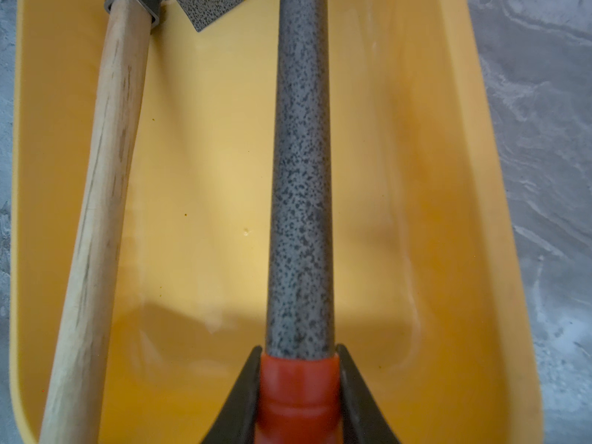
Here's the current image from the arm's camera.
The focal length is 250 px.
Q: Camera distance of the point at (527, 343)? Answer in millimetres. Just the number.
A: 68
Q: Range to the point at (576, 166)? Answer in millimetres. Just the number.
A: 125
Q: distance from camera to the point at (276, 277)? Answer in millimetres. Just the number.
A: 77
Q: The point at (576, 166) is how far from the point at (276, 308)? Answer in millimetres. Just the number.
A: 166
